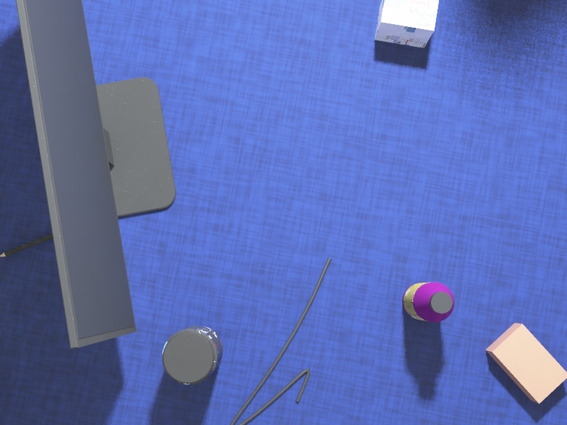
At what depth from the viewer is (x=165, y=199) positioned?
4.501ft

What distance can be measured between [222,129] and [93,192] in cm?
33.6

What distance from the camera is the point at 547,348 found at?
4.469ft

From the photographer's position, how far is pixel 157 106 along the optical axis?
1.386 metres

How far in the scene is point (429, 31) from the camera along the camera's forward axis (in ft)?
4.333

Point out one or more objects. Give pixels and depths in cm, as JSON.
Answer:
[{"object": "block", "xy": [527, 363], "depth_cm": 131.6}, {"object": "pencil", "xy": [27, 245], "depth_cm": 136.6}]

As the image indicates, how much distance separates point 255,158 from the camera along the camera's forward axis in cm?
138.9

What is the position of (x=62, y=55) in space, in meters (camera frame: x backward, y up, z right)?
(-1.076, 0.199, -0.280)

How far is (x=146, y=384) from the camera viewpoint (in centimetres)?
135.4

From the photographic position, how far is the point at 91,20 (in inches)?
55.48

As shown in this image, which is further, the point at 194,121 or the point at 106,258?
the point at 194,121

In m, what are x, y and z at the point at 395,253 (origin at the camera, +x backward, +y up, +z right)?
(-1.375, -0.067, 0.182)

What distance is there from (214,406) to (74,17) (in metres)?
0.632

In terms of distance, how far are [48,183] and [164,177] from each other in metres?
0.476

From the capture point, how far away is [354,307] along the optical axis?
4.484 ft

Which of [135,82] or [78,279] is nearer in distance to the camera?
[78,279]

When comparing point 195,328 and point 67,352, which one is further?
point 67,352

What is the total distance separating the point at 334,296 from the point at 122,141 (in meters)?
0.426
